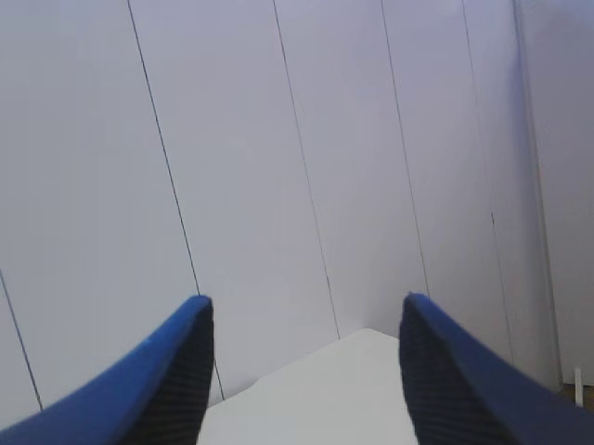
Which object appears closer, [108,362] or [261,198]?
[108,362]

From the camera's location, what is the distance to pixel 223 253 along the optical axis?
3.964 feet

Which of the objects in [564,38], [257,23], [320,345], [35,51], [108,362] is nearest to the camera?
[35,51]

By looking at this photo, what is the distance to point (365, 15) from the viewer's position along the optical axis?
4.570ft

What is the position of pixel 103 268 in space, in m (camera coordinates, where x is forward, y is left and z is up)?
(1.060, 0.448, -0.142)

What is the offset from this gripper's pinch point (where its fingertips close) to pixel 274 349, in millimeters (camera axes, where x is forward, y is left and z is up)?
(1185, 70, -377)

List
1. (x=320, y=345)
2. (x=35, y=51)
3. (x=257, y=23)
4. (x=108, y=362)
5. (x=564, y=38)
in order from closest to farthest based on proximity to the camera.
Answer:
(x=35, y=51) < (x=108, y=362) < (x=257, y=23) < (x=320, y=345) < (x=564, y=38)

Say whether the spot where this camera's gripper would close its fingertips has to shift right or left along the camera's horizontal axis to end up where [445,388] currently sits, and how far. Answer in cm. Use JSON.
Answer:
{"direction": "right", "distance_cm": 2.6}

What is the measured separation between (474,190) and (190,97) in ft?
3.614

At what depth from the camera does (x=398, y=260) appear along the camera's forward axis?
5.020 feet

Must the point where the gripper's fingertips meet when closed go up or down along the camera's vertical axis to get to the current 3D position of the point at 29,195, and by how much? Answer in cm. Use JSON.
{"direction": "up", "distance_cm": 5.6}

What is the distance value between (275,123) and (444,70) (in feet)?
2.270

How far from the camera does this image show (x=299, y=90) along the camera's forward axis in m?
1.293

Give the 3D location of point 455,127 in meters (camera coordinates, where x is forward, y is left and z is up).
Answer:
(1.626, -0.556, 0.281)

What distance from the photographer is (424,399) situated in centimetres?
10.0

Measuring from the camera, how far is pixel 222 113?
118.0cm

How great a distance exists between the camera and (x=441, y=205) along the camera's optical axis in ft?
5.304

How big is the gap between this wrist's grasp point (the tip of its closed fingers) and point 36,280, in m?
1.048

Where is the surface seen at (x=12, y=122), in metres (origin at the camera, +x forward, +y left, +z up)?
(0.951, 0.589, 0.173)

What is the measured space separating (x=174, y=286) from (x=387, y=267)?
704 mm

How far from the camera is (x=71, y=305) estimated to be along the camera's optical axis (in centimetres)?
103.1

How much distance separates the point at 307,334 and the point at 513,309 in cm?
98.7

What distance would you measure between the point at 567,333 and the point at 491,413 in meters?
2.241

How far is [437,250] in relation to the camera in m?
1.623

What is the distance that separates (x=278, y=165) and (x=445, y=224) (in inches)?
27.68

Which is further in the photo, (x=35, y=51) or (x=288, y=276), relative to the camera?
(x=288, y=276)

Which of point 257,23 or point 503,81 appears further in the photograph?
point 503,81
